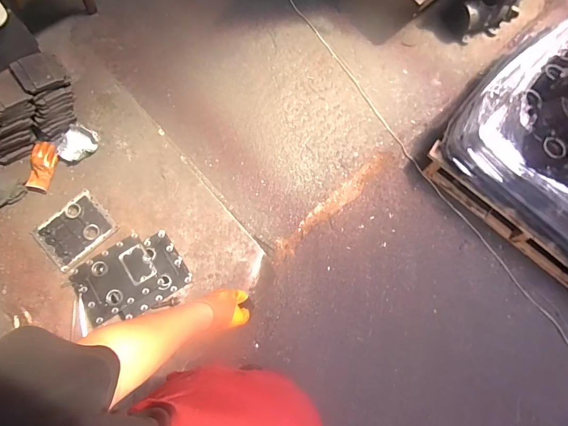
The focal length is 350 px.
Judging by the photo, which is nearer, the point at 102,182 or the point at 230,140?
the point at 102,182

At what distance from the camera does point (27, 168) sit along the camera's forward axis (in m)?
1.319

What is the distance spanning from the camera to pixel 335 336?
1503 millimetres

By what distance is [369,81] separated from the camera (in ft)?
6.280

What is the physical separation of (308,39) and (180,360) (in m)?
1.709

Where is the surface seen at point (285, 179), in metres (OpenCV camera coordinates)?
(0.001, -0.162, 1.694)

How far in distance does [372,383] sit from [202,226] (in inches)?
36.30

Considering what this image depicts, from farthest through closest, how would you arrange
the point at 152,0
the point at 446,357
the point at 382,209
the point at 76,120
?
the point at 152,0, the point at 382,209, the point at 446,357, the point at 76,120

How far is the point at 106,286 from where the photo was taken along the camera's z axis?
3.902 ft

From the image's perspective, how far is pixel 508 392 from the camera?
1501 millimetres

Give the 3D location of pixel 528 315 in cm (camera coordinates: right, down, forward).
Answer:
(106.4, 44.7, 161.4)

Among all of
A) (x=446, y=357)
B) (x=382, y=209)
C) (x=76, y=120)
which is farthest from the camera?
(x=382, y=209)

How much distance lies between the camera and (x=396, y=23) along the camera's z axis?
206.9cm

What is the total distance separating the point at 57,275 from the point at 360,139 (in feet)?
4.821

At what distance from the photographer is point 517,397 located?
4.928 ft

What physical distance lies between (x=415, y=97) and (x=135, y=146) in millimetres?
1408

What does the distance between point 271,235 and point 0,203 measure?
3.573 ft

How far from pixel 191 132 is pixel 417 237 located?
1.178 m

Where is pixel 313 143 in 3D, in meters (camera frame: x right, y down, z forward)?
(0.144, -0.345, 1.764)

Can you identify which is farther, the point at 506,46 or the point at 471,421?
the point at 506,46

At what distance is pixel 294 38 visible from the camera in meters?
1.929

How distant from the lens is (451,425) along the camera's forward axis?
56.96 inches
